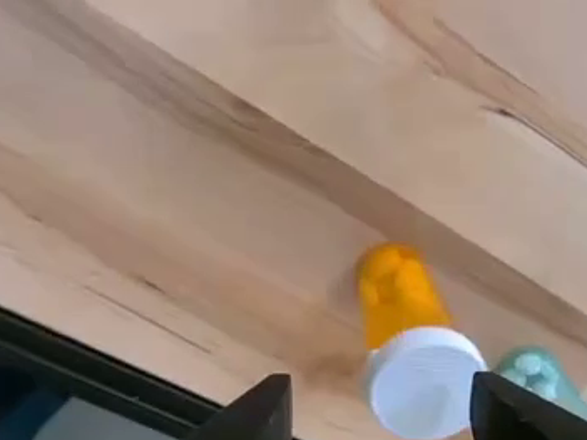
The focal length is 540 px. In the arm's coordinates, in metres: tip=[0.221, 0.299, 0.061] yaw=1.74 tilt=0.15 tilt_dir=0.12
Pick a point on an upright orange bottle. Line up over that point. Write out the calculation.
Upright orange bottle: pixel (413, 355)
Spot straight below the gripper: (387, 370)
Error right in the picture ≈ 0.006 m
Error up in the picture ≈ 0.003 m
Picture right, in the arm's axes = (cos(yaw), sin(yaw)) = (cos(1.74), sin(1.74)) = (-0.168, 0.986)
Picture up, in the arm's axes = (-sin(yaw), cos(yaw)) = (-0.986, -0.168)
Move = error right × picture right + error up × picture up = 0.006 × (-0.168, 0.986) + 0.003 × (-0.986, -0.168) = (-0.004, 0.005) m
New position = tip + move = (0.221, 0.299) + (-0.004, 0.005) = (0.217, 0.304) m
Distance to move = √((-0.004)² + 0.005²) = 0.006 m
Lined up before moving (within 0.02 m)? 0.006 < 0.02, so yes
